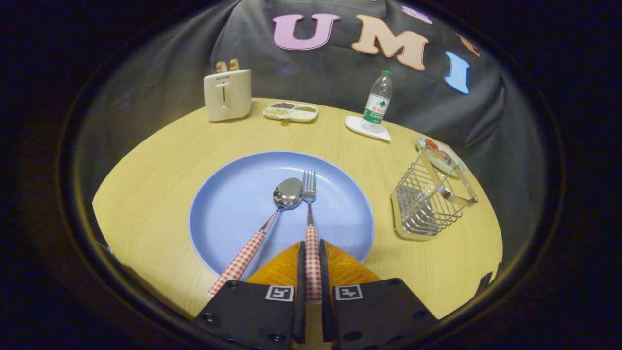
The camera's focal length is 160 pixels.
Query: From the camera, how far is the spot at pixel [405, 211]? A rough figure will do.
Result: 185 mm.
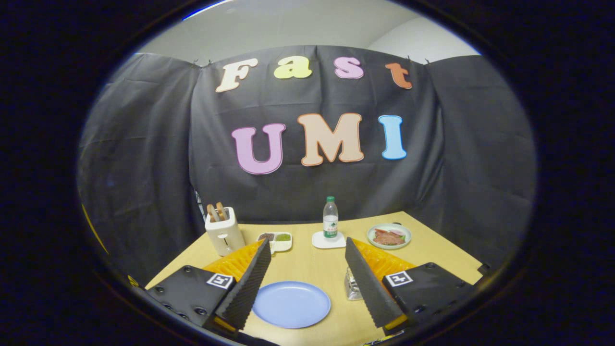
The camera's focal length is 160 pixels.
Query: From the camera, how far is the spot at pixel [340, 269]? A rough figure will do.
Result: 434 mm.
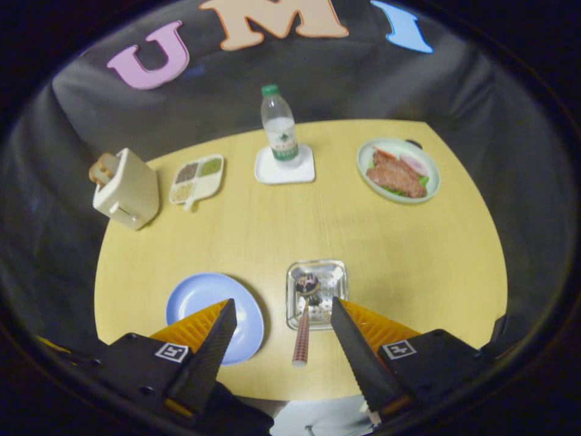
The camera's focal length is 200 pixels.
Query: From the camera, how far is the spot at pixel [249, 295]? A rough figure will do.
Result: 303 mm.
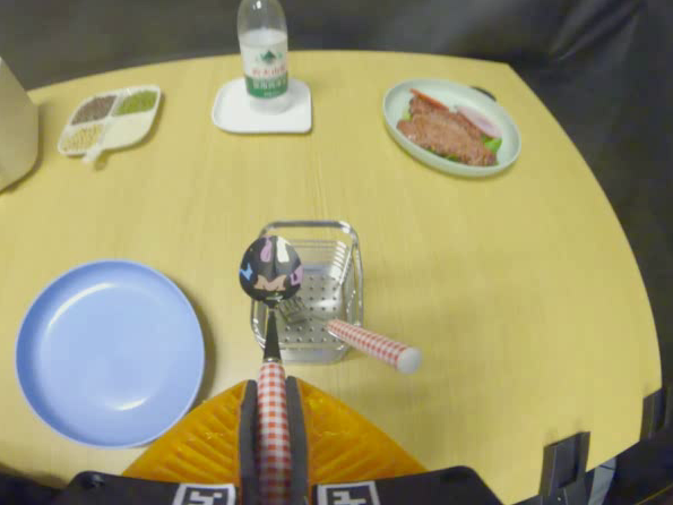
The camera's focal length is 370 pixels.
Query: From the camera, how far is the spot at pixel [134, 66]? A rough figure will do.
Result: 563 mm.
